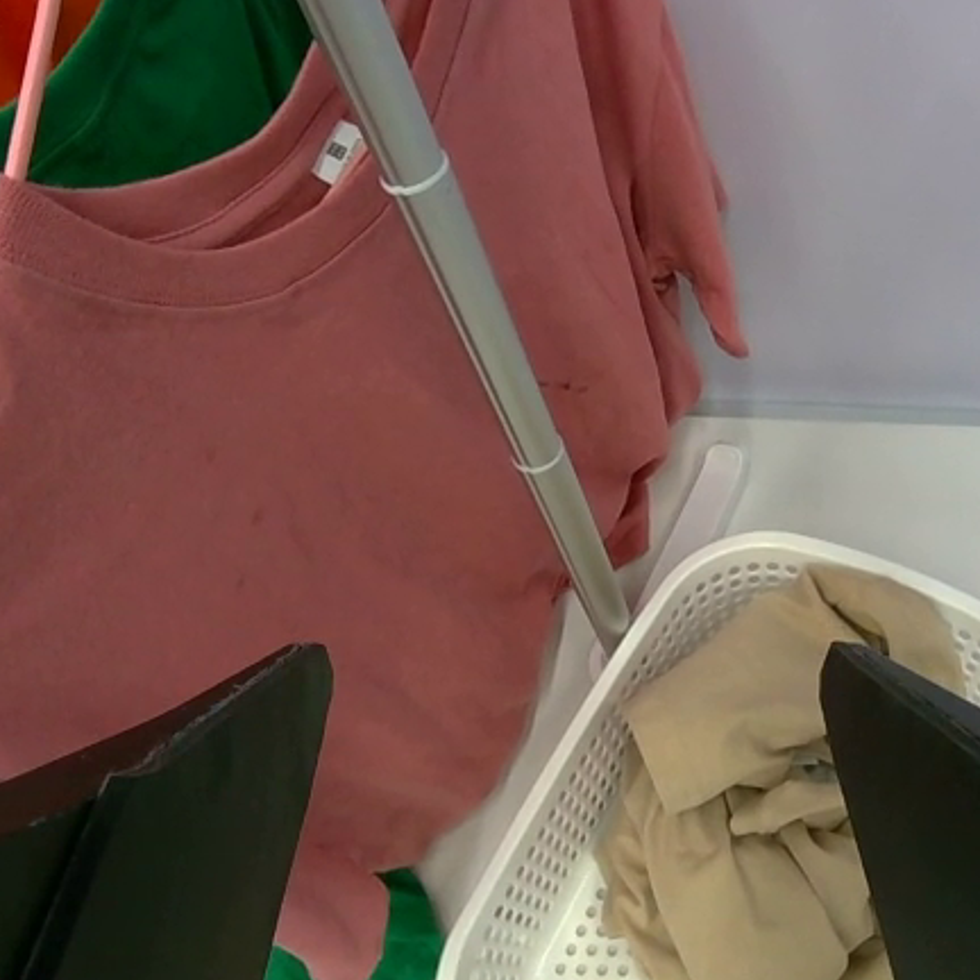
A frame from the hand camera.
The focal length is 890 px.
Would the gripper's fingertips need to travel more than 120 millimeters in a straight line to reach the rack pole at (352, 28)? Answer: yep
If the green shirt at (171, 78) marks the destination, how far should the pink t-shirt at (225, 448) travel left/right, up/down and forward/back as the camera sees it? Answer: 44 millimeters to the left; 156 millimeters up; 52 millimeters forward
